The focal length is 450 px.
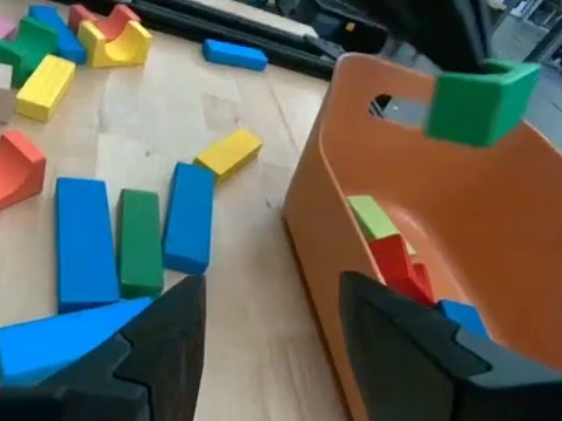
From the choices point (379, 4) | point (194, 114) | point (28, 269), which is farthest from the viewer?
point (194, 114)

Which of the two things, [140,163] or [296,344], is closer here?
[296,344]

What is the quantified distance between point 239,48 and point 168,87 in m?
0.126

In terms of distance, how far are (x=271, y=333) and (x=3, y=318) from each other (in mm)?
142

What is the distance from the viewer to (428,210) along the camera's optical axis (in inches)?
16.29

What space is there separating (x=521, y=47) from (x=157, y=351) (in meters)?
4.419

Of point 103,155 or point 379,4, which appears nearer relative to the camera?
point 379,4

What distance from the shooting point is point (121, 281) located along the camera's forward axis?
0.732ft

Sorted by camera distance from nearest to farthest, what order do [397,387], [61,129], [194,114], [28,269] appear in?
[397,387] → [28,269] → [61,129] → [194,114]

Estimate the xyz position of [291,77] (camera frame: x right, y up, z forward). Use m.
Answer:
(0.011, 0.160, 0.540)

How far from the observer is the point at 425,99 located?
35.5cm

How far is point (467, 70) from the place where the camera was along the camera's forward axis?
0.769ft

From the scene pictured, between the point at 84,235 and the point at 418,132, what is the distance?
0.270 metres

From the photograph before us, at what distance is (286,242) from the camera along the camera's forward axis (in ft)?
1.063

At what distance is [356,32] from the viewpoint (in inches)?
86.22

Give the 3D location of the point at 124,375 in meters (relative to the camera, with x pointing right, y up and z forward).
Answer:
(-0.021, -0.023, 0.058)

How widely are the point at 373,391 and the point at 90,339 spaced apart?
0.502ft

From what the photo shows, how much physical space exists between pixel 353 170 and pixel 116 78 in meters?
0.222

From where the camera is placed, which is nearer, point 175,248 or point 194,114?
point 175,248

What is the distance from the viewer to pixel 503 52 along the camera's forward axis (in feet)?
11.654

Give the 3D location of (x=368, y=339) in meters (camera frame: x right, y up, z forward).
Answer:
(0.016, -0.025, 0.087)

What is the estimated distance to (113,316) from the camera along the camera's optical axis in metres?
0.207

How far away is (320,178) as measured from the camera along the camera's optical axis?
27.9 cm
